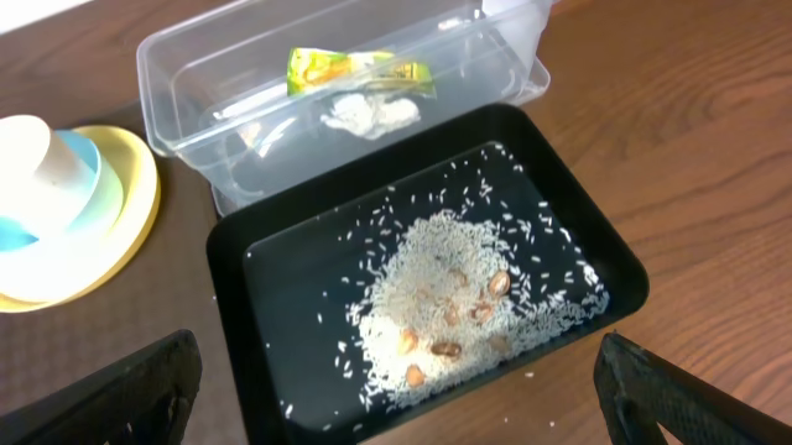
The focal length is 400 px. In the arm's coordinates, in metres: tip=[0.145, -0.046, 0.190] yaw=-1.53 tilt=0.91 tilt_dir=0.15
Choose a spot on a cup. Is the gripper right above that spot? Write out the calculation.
Cup: at (47, 178)
Going straight down, the gripper lands at: (431, 404)
Gap right in the picture: about -0.274 m
Gap up in the picture: about 0.148 m
Picture right, in the arm's axes = (cos(yaw), sin(yaw)) = (cos(-1.53), sin(-1.53)) = (0.041, -0.999)
Picture up, in the arm's axes = (-sin(yaw), cos(yaw)) = (0.999, 0.041)
Move = gap right * picture right + gap up * picture up = -0.274 * (0.041, -0.999) + 0.148 * (0.999, 0.041) = (0.137, 0.280) m
Target = tip + move = (0.145, -0.046) + (0.137, 0.280) = (0.282, 0.234) m
Length of the move = sqrt(0.137^2 + 0.280^2) = 0.312 m
Lined up (within 0.02 m)? 0.312 >= 0.02, so no
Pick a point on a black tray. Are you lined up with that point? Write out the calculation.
Black tray: at (281, 252)
Going straight down, the gripper lands at: (431, 404)
Gap right in the picture: about -0.119 m
Gap up in the picture: about 0.114 m
Picture right, in the arm's axes = (cos(yaw), sin(yaw)) = (cos(-1.53), sin(-1.53)) = (0.041, -0.999)
Picture up, in the arm's axes = (-sin(yaw), cos(yaw)) = (0.999, 0.041)
Move = gap right * picture right + gap up * picture up = -0.119 * (0.041, -0.999) + 0.114 * (0.999, 0.041) = (0.109, 0.124) m
Target = tip + move = (0.145, -0.046) + (0.109, 0.124) = (0.254, 0.078) m
Length of the move = sqrt(0.109^2 + 0.124^2) = 0.165 m
Lined up (within 0.02 m)? 0.165 >= 0.02, so no
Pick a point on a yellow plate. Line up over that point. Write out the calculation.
Yellow plate: at (125, 150)
Going straight down, the gripper lands at: (431, 404)
Gap right in the picture: about -0.283 m
Gap up in the picture: about 0.221 m
Picture right, in the arm's axes = (cos(yaw), sin(yaw)) = (cos(-1.53), sin(-1.53)) = (0.041, -0.999)
Picture up, in the arm's axes = (-sin(yaw), cos(yaw)) = (0.999, 0.041)
Move = gap right * picture right + gap up * picture up = -0.283 * (0.041, -0.999) + 0.221 * (0.999, 0.041) = (0.209, 0.292) m
Target = tip + move = (0.145, -0.046) + (0.209, 0.292) = (0.354, 0.246) m
Length of the move = sqrt(0.209^2 + 0.292^2) = 0.359 m
Lined up before moving (within 0.02 m)? 0.359 >= 0.02, so no
